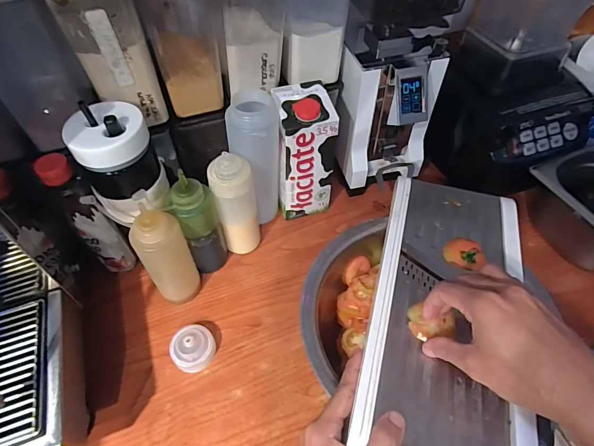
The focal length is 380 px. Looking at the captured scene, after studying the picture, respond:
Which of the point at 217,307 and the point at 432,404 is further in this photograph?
the point at 217,307

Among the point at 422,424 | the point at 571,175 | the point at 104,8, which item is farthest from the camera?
the point at 571,175

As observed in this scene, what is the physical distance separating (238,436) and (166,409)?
0.305ft

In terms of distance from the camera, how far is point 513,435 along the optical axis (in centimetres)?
31.2

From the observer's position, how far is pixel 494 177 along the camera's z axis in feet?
2.000

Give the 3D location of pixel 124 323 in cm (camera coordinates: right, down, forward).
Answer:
(-23.7, 13.8, 51.1)

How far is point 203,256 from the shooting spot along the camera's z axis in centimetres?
53.6

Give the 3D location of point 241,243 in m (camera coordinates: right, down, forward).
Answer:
(-0.084, 0.031, 0.571)

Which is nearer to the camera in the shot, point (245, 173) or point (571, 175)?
point (245, 173)

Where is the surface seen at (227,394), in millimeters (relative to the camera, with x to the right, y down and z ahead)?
(-85, 209, 462)

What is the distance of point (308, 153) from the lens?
0.519 meters

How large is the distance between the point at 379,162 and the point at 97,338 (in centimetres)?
49.7

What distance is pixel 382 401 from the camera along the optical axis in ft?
1.070

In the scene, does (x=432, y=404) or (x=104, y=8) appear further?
(x=104, y=8)

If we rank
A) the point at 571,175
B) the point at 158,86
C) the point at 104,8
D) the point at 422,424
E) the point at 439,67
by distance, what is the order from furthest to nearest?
the point at 571,175 → the point at 439,67 → the point at 158,86 → the point at 104,8 → the point at 422,424

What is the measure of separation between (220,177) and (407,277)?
0.251m

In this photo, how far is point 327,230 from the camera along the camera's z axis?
24.50 inches

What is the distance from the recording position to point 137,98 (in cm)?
44.8

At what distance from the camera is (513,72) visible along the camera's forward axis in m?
0.537

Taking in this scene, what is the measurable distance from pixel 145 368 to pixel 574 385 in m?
0.446

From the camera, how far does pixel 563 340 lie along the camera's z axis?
0.271m

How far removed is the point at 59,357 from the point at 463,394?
1.284ft

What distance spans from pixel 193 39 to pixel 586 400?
0.603 metres
